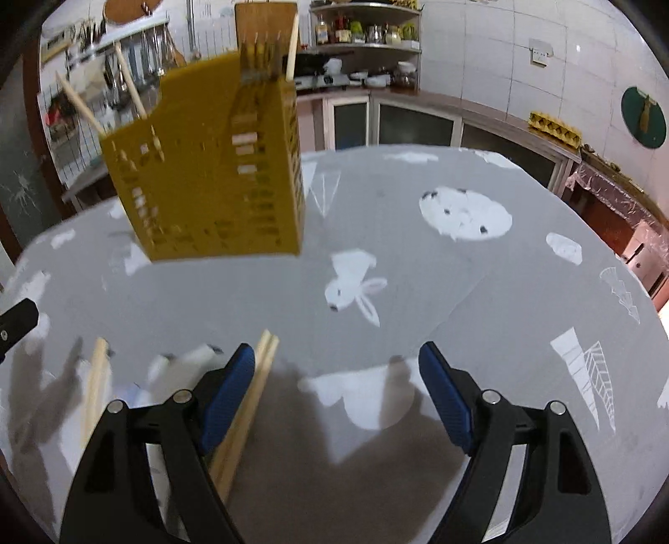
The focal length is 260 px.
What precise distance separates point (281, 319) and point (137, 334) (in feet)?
0.38

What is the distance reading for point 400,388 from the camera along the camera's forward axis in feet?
0.41

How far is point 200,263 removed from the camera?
0.20 meters

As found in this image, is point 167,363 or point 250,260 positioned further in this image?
point 250,260

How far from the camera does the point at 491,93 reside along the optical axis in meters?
1.07

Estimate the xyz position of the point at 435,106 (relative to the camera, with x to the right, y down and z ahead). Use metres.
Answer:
(0.462, -0.778, 0.938)

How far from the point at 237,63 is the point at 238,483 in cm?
22.0

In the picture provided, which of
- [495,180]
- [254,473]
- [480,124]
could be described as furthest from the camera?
[480,124]

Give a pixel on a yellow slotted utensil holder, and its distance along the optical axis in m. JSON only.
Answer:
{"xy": [217, 167], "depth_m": 0.148}

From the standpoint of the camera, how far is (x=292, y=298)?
168 mm

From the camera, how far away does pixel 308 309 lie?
16.2 cm

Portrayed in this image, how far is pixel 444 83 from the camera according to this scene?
49.47 inches

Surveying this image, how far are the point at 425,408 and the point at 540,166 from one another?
3.699ft

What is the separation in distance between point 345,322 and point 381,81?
64.89 inches

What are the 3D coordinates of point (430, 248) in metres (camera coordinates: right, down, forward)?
(0.077, -0.021, 0.198)

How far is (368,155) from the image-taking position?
32.5cm

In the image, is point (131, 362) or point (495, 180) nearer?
point (131, 362)

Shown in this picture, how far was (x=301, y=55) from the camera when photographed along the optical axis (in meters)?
0.94

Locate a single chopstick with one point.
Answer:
(96,385)
